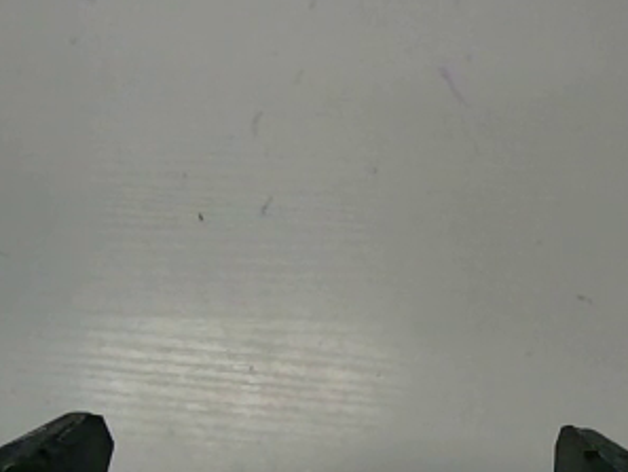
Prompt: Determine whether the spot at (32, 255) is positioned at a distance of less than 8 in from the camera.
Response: nope

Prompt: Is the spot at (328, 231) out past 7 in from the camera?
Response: yep

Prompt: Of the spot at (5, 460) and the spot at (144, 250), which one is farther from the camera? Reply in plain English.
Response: The spot at (144, 250) is the more distant one.

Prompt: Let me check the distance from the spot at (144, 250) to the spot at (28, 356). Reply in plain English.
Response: About 2.6 in.

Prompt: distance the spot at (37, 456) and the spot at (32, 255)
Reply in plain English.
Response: Estimated: 10.2 in.

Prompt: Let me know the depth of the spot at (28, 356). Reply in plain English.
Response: About 13.9 in.

